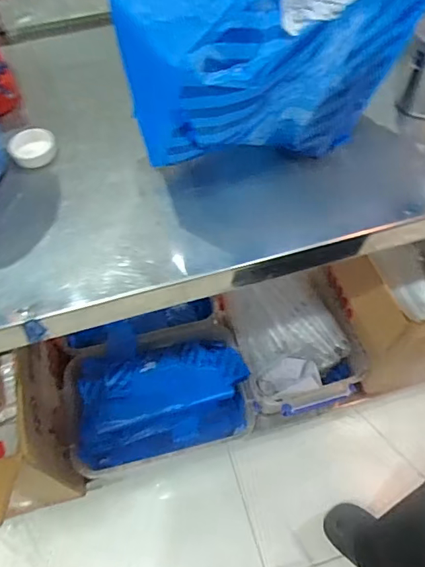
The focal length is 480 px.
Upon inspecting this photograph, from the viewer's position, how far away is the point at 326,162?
0.544 metres

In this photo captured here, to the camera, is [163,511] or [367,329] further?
[163,511]

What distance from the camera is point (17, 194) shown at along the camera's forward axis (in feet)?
1.785

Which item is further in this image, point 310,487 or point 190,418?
point 310,487

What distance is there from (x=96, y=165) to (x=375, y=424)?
3.084 feet

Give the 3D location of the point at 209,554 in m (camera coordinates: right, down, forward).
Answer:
(-0.006, 0.596, 1.033)

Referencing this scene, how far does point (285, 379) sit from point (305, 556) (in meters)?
0.374

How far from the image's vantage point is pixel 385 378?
989mm

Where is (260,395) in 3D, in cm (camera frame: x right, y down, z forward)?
(9.5, 22.4, 94.7)

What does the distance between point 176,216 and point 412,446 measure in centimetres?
93.0

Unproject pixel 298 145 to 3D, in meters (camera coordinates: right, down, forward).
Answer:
(0.095, -0.152, 0.529)

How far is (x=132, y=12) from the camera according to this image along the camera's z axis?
14.55 inches

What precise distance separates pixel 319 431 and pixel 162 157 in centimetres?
87.2

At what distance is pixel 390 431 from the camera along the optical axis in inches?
44.98

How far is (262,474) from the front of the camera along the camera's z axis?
3.545ft

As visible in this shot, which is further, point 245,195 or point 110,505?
point 110,505

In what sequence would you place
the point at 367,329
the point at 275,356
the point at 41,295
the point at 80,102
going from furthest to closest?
the point at 275,356 > the point at 367,329 > the point at 80,102 > the point at 41,295

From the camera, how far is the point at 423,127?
0.566 meters

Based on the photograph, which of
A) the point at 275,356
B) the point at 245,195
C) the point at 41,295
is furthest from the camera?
the point at 275,356

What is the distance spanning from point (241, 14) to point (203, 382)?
71.7cm

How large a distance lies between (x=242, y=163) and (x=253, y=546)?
86.8 cm

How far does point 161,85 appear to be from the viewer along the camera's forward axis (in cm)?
38.8

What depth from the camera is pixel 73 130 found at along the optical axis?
0.580m
